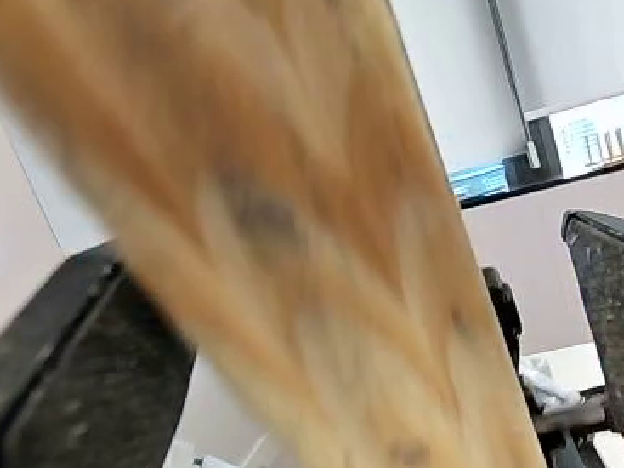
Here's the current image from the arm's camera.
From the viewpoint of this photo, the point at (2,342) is 6.7 centimetres away.
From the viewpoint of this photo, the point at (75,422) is 6.5 centimetres away.
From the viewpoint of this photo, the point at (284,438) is 8.0 centimetres away.
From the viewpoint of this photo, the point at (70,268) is 7.4 centimetres away.
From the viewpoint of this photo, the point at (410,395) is 8.4 centimetres away.
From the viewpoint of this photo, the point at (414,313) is 8.1 centimetres away.
